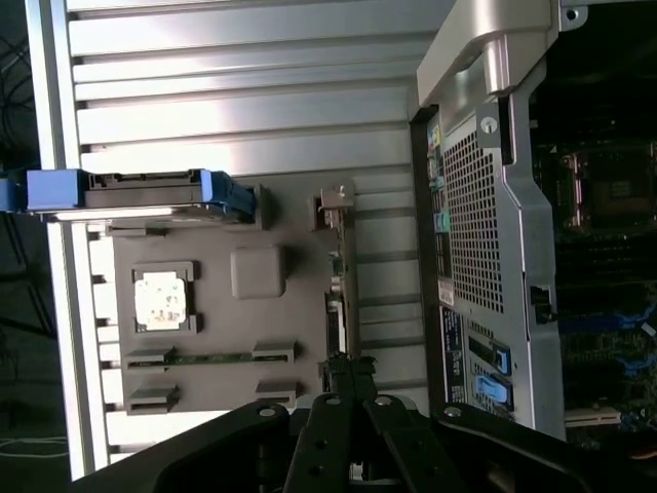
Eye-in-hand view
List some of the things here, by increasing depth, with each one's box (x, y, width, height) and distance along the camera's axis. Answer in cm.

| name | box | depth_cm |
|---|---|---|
| silver computer case | [415, 0, 162, 439] | 22.0 |
| computer processor chip | [134, 271, 53, 60] | 34.7 |

